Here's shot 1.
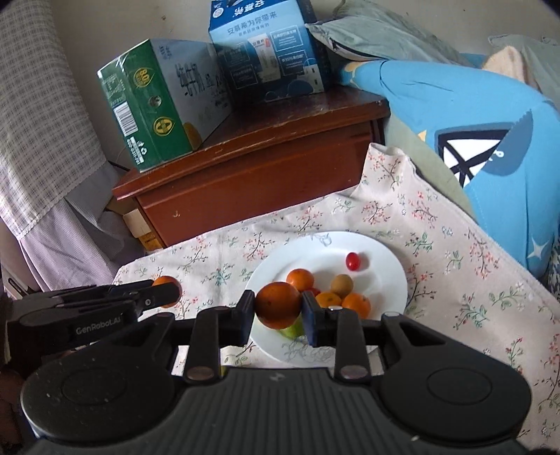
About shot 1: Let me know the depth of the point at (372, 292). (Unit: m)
In camera coordinates, the point at (372, 292) has a depth of 0.291 metres.
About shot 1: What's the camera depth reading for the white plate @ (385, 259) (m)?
The z-distance from the camera to the white plate @ (385, 259) is 0.313 metres.
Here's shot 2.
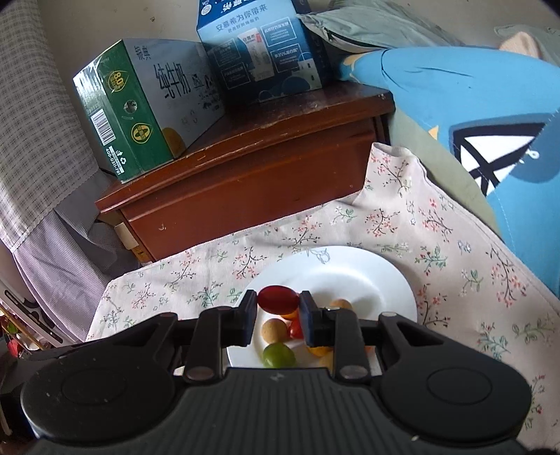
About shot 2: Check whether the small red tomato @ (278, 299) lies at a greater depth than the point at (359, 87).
Nope.
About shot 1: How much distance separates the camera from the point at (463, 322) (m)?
As far as I can tell, the point at (463, 322) is 0.219 metres from the camera.
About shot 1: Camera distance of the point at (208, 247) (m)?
The estimated depth of the point at (208, 247) from the camera is 0.456 metres.
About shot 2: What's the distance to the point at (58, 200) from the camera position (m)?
Relative to the camera, the point at (58, 200) sits at a depth of 0.457 metres.
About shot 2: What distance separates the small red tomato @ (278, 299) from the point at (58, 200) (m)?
The distance separating the small red tomato @ (278, 299) and the point at (58, 200) is roughly 0.626 metres.
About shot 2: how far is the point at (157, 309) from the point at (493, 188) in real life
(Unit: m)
Going straight from the point at (493, 188) to the point at (157, 309) covers 0.446 metres.
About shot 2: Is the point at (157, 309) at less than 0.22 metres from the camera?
Nope.
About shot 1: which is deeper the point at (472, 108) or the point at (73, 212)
Of the point at (472, 108) and the point at (73, 212), the more distant from the viewpoint is the point at (73, 212).
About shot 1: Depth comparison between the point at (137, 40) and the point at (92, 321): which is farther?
Given the point at (137, 40) and the point at (92, 321), the farther one from the lens is the point at (137, 40).
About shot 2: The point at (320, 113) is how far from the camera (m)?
The camera is separated from the point at (320, 113) by 0.306 metres.
